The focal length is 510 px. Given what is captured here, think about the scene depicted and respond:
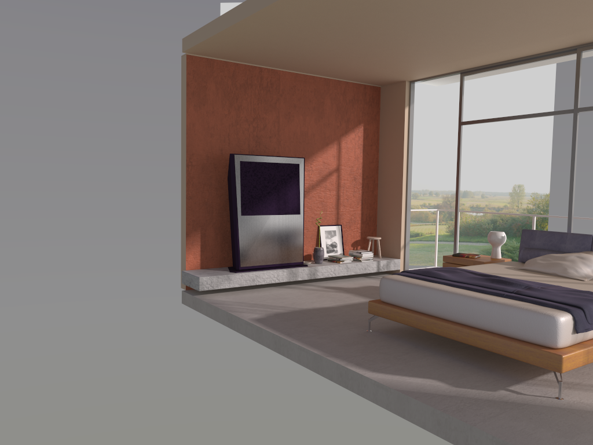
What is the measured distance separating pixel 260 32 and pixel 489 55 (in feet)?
9.83

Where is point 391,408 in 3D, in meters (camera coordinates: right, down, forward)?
(0.68, 1.34, 3.69)

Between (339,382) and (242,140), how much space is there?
4.15 meters

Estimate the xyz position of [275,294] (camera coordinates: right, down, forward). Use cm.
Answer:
(-27, 95, 684)

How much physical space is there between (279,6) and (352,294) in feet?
12.2

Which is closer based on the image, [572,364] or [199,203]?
[572,364]

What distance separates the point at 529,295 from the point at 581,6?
2.82m

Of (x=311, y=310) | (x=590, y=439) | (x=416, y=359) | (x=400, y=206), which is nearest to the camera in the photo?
(x=590, y=439)

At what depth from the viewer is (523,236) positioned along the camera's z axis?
6277 millimetres

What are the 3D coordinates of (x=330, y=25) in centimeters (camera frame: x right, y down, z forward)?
(36, -211, 552)

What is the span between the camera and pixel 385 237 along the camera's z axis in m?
8.72

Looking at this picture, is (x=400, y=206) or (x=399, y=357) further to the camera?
(x=400, y=206)

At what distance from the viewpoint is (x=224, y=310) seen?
19.3ft

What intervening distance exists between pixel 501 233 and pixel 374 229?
2.73 meters

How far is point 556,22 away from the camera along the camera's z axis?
17.3ft

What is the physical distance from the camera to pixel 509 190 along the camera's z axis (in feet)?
80.6

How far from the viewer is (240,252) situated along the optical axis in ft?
22.6

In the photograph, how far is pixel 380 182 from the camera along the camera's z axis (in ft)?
28.8

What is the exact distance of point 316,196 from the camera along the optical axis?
26.6 ft

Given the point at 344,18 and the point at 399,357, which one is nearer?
the point at 399,357

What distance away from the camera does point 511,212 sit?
80.8 ft

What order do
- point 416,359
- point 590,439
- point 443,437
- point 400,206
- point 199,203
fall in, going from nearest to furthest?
1. point 590,439
2. point 443,437
3. point 416,359
4. point 199,203
5. point 400,206

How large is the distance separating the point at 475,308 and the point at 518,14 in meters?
2.99
